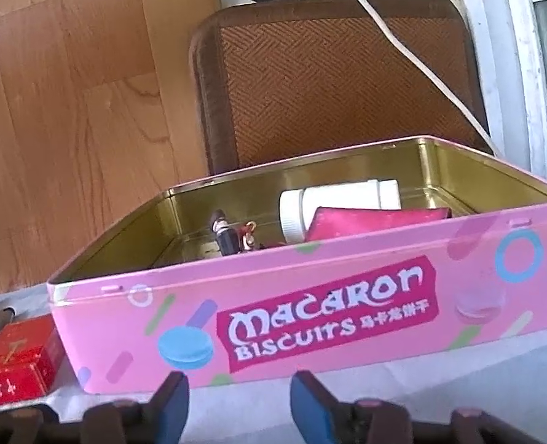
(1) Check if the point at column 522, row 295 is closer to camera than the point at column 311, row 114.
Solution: yes
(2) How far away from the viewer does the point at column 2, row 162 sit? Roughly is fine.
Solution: 476 mm
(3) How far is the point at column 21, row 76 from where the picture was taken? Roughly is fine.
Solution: 452 mm
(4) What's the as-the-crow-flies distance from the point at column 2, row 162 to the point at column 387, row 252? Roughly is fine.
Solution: 467 mm
